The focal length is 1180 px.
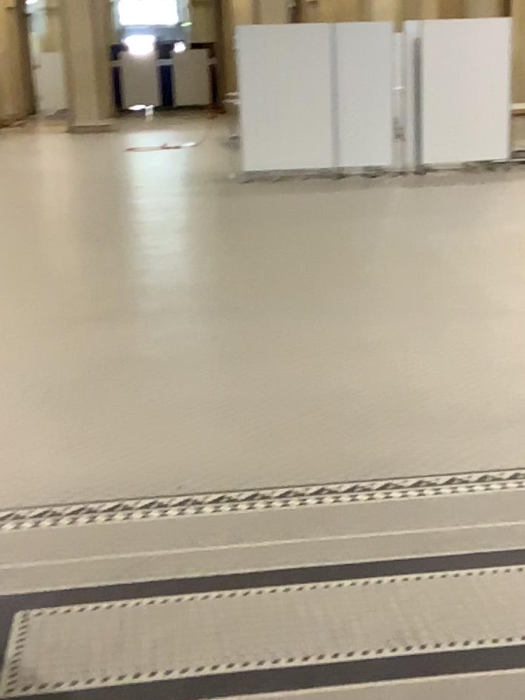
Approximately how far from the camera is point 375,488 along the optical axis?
14.1ft

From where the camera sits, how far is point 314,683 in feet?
9.75

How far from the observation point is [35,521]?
408cm

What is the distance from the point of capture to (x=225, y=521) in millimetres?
4047
